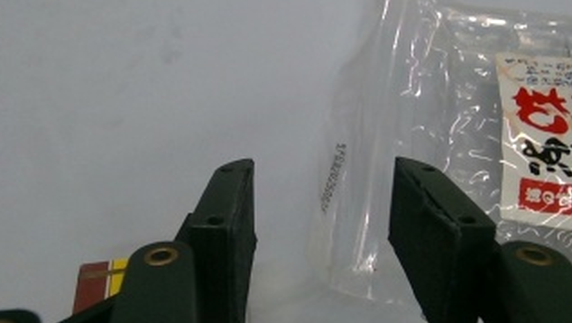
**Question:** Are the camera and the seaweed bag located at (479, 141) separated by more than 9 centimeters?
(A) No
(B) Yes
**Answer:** B

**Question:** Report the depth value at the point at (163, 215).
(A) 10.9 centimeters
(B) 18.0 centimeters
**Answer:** B

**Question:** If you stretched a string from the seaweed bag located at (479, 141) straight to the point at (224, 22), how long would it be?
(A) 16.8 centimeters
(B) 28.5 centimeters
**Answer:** A

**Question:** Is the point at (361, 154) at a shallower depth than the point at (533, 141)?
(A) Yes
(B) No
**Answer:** B

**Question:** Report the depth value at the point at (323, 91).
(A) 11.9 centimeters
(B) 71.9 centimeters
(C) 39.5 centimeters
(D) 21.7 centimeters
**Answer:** D

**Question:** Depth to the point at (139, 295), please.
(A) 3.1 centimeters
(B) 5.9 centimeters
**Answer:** B

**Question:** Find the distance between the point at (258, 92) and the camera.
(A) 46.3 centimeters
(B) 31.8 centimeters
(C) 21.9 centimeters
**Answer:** C

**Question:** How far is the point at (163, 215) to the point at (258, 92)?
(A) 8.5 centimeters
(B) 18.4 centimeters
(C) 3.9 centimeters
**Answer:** A

